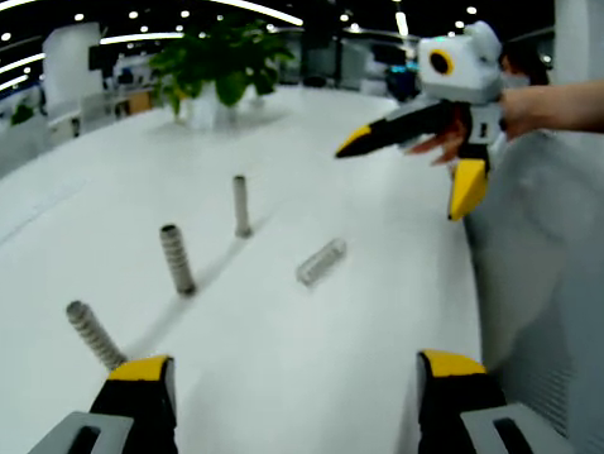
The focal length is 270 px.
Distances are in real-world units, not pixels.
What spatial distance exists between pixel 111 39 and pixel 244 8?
277.5 centimetres

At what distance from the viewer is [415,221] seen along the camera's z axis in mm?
286

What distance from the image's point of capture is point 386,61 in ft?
13.162

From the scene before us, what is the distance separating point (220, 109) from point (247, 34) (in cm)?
20.0

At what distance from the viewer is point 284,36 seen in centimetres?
443.0

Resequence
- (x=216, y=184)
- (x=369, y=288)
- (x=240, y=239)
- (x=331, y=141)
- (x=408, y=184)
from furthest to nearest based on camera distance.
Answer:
(x=331, y=141) > (x=408, y=184) > (x=216, y=184) > (x=240, y=239) > (x=369, y=288)

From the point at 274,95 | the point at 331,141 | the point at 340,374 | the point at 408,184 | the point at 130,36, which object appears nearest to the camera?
the point at 340,374

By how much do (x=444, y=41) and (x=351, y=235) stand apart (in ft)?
0.692

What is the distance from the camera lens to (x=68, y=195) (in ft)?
1.050

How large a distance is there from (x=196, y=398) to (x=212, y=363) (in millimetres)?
26

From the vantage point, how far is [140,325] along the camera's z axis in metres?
0.157

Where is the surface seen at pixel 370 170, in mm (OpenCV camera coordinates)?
(109, -90, 410)

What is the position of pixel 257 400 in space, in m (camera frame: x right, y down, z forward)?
(-0.024, 0.096, 0.125)

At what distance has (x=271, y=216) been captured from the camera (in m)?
0.281

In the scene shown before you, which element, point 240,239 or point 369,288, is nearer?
point 369,288

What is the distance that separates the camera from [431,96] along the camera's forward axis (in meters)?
0.235

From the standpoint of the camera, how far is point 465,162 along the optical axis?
163mm

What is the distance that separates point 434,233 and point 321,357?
0.632 feet

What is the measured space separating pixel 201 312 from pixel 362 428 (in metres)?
0.130

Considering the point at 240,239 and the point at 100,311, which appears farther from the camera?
the point at 240,239

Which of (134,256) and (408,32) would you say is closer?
(134,256)

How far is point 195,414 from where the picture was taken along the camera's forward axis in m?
0.112

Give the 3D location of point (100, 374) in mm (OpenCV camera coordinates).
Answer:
(-130, 96, 117)
